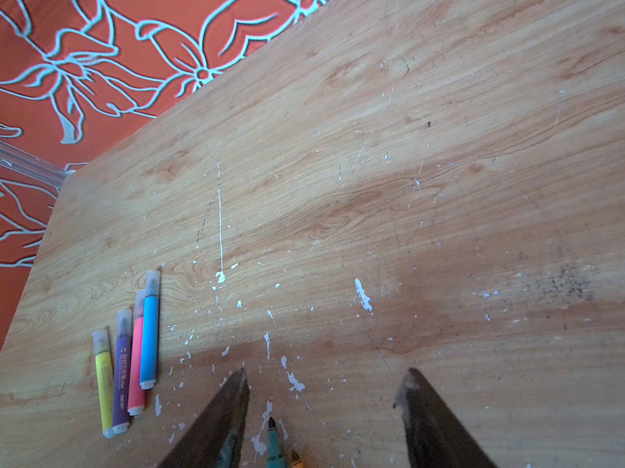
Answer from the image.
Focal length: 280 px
### Ignoring left-right and up-down, how far ahead of the fingers along the tool axis is the blue pen at (x=152, y=277)? Report lengths in cm.
Approximately 24 centimetres.

### how far left or right do the fingers have to go to be in line with the blue pen at (x=152, y=277)
Report lengths in cm.
Left 23 centimetres.

### what's the forward distance to the translucent cap at (x=99, y=336) from the fingertips along the gripper's pointing direction
Report lengths in cm.
Approximately 21 centimetres.

### Give the horizontal offset in the image from the fingertips to the translucent cap at (x=99, y=336). Report lengths in cm.
Left 30 centimetres.

